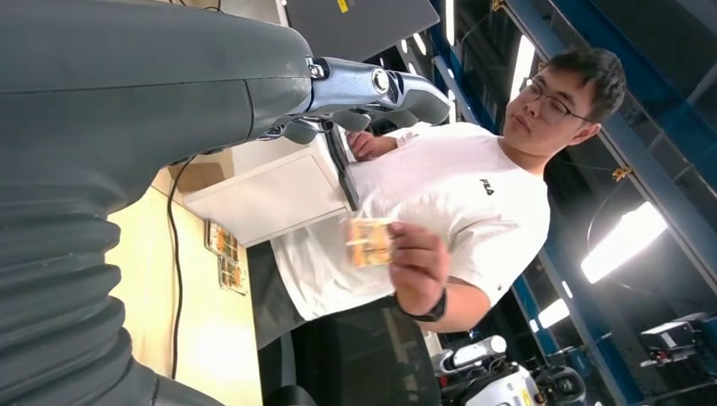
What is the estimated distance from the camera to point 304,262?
760mm

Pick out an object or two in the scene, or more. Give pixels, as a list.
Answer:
- card (369, 241)

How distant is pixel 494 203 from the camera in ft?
2.250
